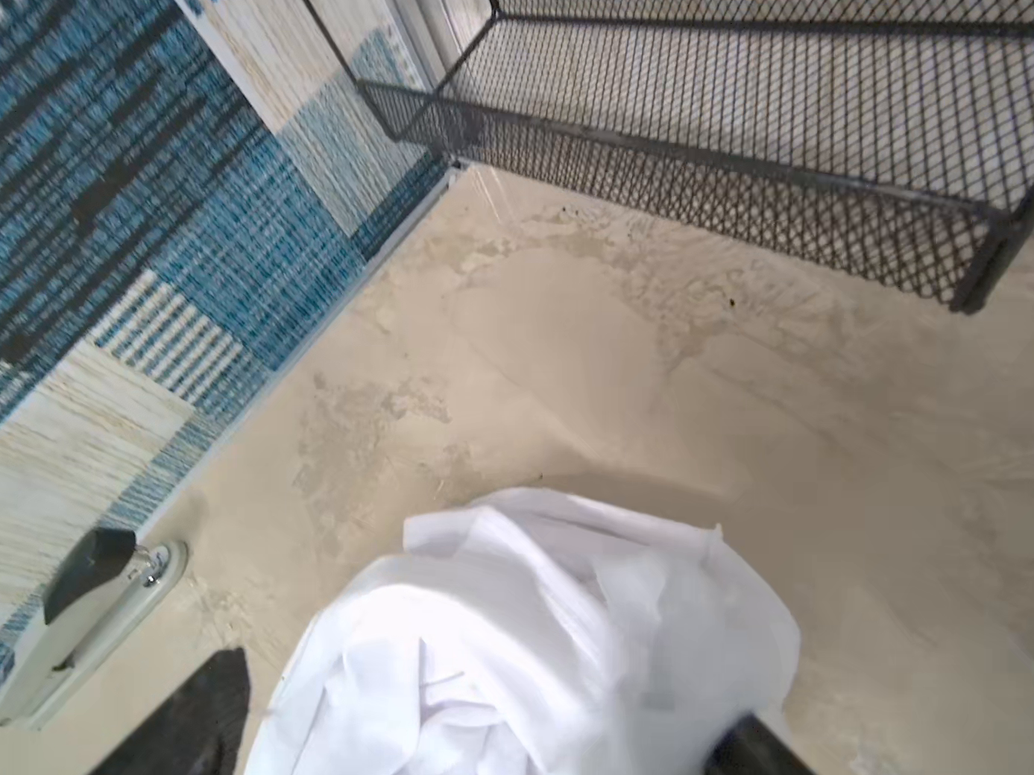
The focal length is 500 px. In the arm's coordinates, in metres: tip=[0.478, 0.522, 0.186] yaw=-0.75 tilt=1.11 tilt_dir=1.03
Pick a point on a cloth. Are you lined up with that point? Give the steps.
Cloth: at (417, 741)
Spot straight below the gripper: (595, 730)
Offset right in the image ≈ -0.066 m
Offset up in the image ≈ -0.003 m
Image right, in the arm's axes = (cos(yaw), sin(yaw)) = (cos(-0.75), sin(-0.75)) = (0.732, -0.682)
Image up, in the arm's axes = (-sin(yaw), cos(yaw)) = (0.682, 0.732)
Move = offset right × image right + offset up × image up = -0.066 × (0.732, -0.682) + (-0.003) × (0.682, 0.732) = (-0.050, 0.043) m
New position = tip + move = (0.478, 0.522) + (-0.050, 0.043) = (0.428, 0.565) m
Length of the move = √((-0.050)² + 0.043²) = 0.066 m
Lined up (within 0.02 m)? 0.066 ≥ 0.02, so no
